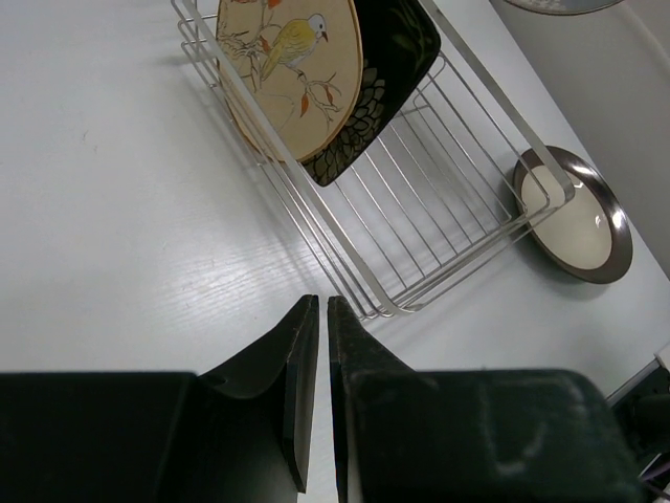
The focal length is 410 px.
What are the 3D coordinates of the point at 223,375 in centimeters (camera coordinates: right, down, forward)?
(-2.1, 2.2, 7.7)

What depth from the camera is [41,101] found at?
0.388 m

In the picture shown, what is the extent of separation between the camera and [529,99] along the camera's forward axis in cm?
71.2

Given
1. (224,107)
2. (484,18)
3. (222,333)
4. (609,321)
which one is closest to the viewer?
(222,333)

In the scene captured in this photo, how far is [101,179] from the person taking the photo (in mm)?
381

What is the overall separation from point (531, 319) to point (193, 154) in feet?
1.481

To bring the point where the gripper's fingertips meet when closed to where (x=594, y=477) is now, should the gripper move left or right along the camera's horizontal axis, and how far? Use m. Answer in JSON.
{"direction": "right", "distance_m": 0.024}

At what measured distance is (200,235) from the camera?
1.305 ft

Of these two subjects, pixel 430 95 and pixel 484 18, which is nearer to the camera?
pixel 430 95

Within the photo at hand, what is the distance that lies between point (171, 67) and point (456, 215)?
38.7cm

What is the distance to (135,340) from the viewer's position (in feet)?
1.123

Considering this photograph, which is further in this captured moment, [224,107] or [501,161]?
[501,161]

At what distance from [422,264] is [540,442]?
46.5 cm

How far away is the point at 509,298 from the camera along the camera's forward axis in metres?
0.523

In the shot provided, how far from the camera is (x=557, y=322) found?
21.16 inches

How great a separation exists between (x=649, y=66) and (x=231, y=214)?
701 millimetres

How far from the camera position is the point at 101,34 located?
0.441 meters

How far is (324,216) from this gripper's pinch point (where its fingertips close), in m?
0.208

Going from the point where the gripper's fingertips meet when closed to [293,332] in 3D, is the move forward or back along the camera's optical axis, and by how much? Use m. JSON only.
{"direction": "back", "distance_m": 0.045}

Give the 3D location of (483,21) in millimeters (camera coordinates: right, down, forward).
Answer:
(271, -440, 757)

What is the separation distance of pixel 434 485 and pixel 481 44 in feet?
2.741

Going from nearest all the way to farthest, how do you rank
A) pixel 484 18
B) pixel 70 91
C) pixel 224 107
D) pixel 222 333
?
1. pixel 222 333
2. pixel 70 91
3. pixel 224 107
4. pixel 484 18

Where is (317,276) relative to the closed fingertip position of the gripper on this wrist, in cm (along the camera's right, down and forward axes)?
(-1.5, 0.3, 28.0)

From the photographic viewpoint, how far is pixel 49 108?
0.388m

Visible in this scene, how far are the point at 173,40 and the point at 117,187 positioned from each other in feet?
0.680

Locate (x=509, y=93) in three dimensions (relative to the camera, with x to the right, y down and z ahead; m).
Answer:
(0.293, -0.280, 0.695)
